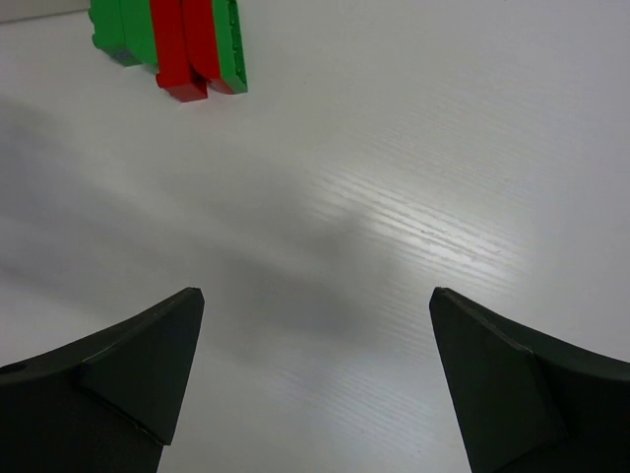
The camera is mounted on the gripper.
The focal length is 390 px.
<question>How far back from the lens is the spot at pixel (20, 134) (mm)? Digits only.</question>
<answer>281</answer>
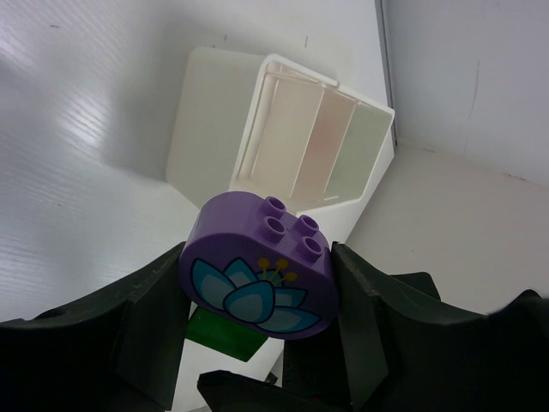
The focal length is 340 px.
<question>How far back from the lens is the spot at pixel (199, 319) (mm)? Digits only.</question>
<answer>131</answer>
